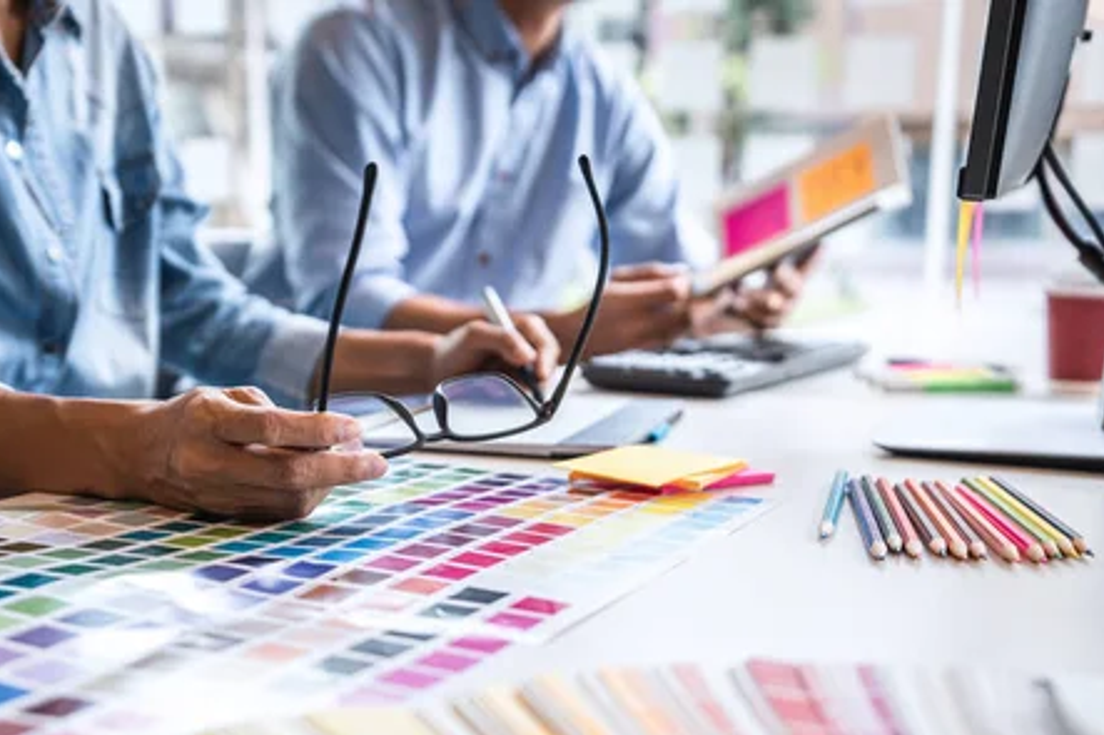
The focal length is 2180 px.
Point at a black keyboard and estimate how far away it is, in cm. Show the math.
Pixel: (718, 365)
Edges: (584, 374), (866, 350)
Apparent size = √((866 - 584)² + (374 - 350)²) = 283 px
Real size ≈ 22.9 cm
Distance from the camera = focal length × real size / apparent size = 2180 × 22.9 / 283 = 176.4 cm
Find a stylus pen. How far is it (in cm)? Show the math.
Pixel: (514, 332)
Edges: (487, 287), (542, 399)
Apparent size = √((542 - 487)² + (399 - 287)²) = 125 px
Real size ≈ 9.5 cm
Distance from the camera = focal length × real size / apparent size = 2180 × 9.5 / 125 = 165.7 cm
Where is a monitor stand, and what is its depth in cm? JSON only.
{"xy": [1045, 437], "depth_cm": 148.9}
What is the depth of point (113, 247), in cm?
175.7
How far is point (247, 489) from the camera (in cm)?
126.6
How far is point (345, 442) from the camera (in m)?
1.274
